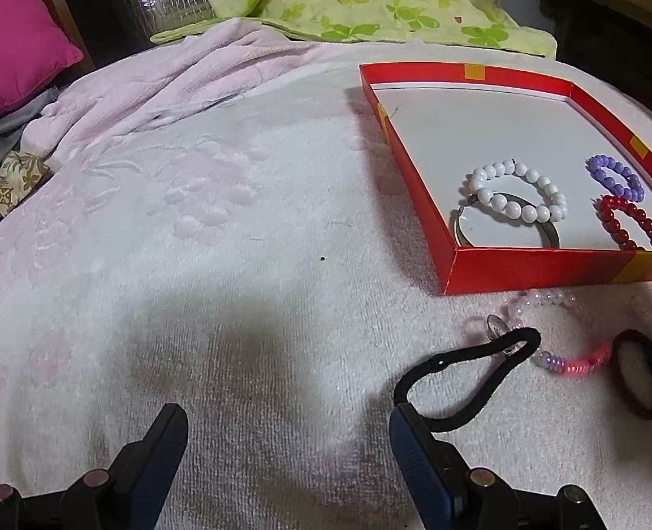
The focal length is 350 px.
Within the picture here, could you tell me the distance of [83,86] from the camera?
16.76 inches

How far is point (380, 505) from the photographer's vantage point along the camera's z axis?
0.346 ft

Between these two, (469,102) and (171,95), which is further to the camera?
(171,95)

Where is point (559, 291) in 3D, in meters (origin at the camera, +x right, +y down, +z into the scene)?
(0.125, 0.009, 0.155)

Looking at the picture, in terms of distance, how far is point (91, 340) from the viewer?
6.48 inches

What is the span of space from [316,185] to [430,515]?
0.20m

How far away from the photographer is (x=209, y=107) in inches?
16.89

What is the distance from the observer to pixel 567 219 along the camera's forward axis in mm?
183

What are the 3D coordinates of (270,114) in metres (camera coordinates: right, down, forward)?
(-0.051, -0.151, 0.320)

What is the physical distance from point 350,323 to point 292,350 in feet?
0.10

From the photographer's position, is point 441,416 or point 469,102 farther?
point 469,102

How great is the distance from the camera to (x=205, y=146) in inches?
11.16

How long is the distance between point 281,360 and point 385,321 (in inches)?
2.04

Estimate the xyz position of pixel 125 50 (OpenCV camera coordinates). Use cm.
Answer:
(-49.4, -59.7, 67.7)

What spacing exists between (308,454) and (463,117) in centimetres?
28.7

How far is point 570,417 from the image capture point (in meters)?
0.12

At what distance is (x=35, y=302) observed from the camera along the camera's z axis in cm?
19.4

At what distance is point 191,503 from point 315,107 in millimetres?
332

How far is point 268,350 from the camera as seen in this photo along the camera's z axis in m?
0.15

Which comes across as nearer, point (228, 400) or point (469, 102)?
point (228, 400)

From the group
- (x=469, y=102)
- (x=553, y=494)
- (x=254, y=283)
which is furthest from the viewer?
(x=469, y=102)

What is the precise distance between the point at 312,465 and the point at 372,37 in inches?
25.19

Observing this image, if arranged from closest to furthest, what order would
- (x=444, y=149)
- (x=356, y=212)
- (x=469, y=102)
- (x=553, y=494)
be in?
(x=553, y=494) → (x=356, y=212) → (x=444, y=149) → (x=469, y=102)
